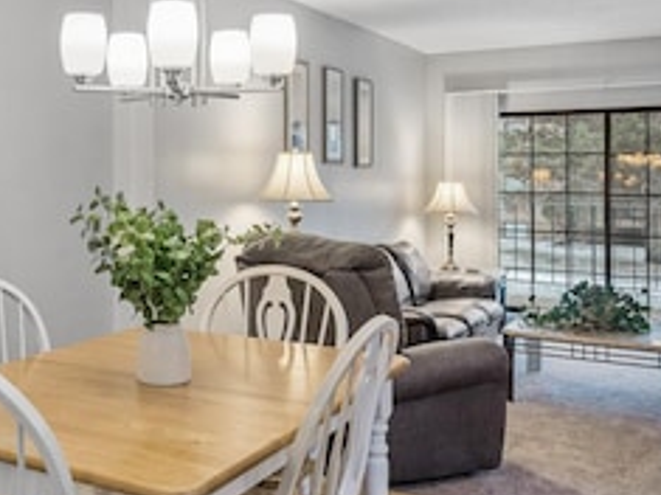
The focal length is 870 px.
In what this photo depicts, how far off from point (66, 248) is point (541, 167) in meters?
5.45

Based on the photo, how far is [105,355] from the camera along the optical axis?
8.04 feet

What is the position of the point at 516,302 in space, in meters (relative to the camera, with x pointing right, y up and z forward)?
(1.51, -0.45, 8.01)

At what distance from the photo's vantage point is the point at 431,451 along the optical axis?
12.5 feet

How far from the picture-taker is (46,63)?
132 inches

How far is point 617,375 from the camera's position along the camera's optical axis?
20.4 ft

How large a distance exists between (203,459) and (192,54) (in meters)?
1.01

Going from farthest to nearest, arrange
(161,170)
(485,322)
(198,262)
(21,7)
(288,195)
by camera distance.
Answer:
(485,322) → (288,195) → (161,170) → (21,7) → (198,262)

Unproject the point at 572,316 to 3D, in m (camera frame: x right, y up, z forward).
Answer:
(1.38, -0.40, 5.68)

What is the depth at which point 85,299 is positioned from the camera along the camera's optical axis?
3690 mm

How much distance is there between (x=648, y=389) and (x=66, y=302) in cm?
383

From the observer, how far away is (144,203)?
384 centimetres

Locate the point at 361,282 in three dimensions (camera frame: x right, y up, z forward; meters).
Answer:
(0.10, -0.14, 3.79)

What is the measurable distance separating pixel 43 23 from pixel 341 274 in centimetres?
163

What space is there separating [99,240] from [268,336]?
113 cm

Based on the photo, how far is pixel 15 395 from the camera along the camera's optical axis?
1.40 m

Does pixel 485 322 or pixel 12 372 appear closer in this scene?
pixel 12 372

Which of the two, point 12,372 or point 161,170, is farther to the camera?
point 161,170

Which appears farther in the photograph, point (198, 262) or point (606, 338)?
point (606, 338)

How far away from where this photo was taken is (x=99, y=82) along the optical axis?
12.1 ft

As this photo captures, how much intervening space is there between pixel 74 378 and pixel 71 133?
1.64 metres

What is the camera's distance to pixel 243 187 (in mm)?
5027

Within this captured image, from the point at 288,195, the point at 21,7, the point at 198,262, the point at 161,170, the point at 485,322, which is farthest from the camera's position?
the point at 485,322
